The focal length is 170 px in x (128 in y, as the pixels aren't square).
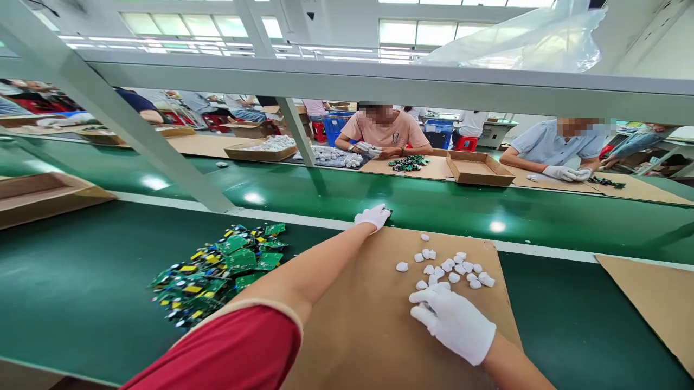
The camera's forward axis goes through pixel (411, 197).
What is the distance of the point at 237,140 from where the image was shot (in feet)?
3.603

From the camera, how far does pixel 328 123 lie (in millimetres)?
3139

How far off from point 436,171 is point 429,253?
59.6cm

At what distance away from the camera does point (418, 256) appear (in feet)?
1.305

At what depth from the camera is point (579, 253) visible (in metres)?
0.453

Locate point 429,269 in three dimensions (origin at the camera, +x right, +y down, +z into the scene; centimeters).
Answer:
(3.9, 21.2, 37.3)

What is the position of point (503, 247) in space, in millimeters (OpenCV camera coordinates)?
(245, 177, 452)

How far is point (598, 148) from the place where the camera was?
954mm

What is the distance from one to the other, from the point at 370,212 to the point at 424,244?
0.205 m

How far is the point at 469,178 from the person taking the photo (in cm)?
74.7

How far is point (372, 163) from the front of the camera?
92.4 centimetres

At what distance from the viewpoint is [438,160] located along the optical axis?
3.458 feet

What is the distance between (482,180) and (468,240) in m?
0.415

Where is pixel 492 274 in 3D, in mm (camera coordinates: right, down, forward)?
(185, 233, 384)

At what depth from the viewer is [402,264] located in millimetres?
378

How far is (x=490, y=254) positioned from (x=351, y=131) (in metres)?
1.187

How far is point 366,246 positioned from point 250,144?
46.74 inches
